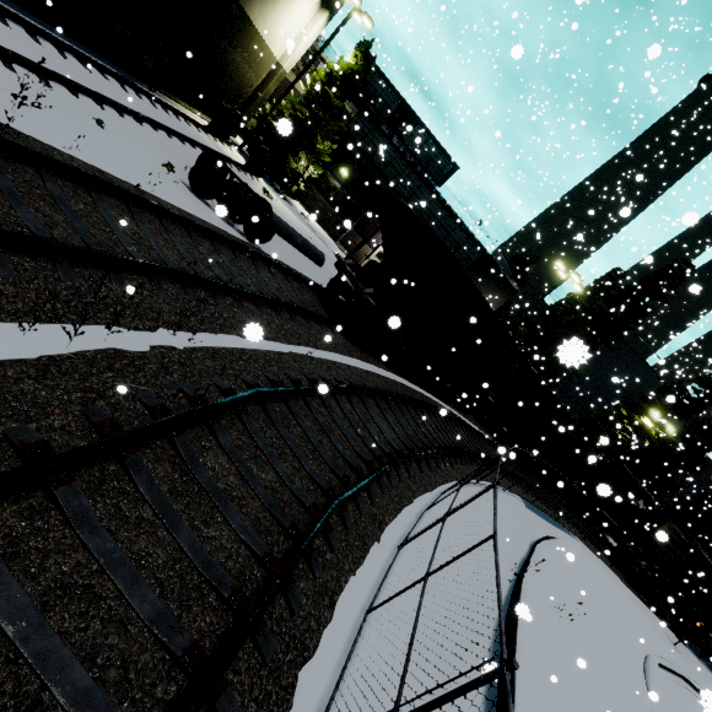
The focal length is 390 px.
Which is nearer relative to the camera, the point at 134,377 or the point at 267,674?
the point at 267,674

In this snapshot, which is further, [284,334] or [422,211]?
[422,211]

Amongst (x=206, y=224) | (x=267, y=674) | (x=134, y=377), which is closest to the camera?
(x=267, y=674)

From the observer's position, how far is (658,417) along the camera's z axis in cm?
3263

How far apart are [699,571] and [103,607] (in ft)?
121

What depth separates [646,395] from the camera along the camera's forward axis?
34.7 meters

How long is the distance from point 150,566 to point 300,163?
25973mm

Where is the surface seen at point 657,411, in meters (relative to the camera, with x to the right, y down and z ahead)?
(24.01, 4.48, 31.70)

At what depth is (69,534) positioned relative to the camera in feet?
9.95

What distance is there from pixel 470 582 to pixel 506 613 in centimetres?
215

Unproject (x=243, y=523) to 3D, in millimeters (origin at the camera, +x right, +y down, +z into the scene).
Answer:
(-1284, 1910, 4421)

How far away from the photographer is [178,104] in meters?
18.8

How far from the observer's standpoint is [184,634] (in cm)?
311

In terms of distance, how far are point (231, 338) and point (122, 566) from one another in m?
4.75

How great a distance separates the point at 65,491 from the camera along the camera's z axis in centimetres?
314

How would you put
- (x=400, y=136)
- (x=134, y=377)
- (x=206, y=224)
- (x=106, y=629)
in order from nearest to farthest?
(x=106, y=629), (x=134, y=377), (x=206, y=224), (x=400, y=136)

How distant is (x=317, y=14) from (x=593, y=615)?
3178cm

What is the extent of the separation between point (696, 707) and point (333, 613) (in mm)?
24674

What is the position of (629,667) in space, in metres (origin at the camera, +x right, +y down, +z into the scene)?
(8.90, 10.17, 12.82)

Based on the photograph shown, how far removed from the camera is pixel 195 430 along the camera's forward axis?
4878 millimetres

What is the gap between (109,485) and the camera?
3.55 m

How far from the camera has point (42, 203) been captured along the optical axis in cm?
556

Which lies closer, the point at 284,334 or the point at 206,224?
the point at 284,334
